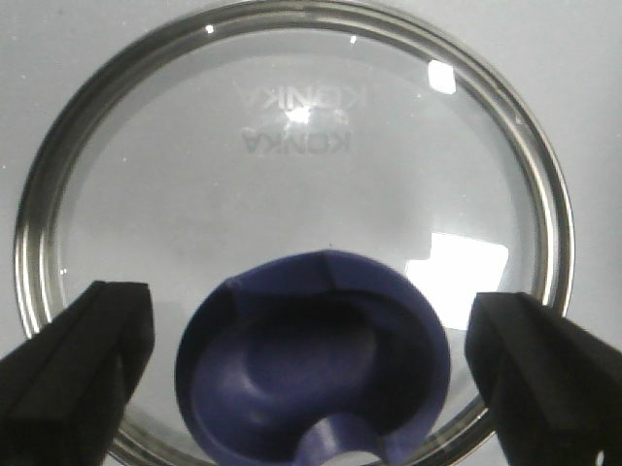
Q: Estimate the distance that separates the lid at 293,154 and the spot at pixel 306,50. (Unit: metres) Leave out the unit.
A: 0.03
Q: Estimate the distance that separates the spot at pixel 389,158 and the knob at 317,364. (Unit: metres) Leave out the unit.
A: 0.07
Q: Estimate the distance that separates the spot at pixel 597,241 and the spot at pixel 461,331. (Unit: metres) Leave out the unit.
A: 0.06
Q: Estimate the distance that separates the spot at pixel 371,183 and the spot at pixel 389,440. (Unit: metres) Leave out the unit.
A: 0.08
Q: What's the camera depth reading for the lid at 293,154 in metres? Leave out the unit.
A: 0.15
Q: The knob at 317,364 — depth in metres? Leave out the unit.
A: 0.12
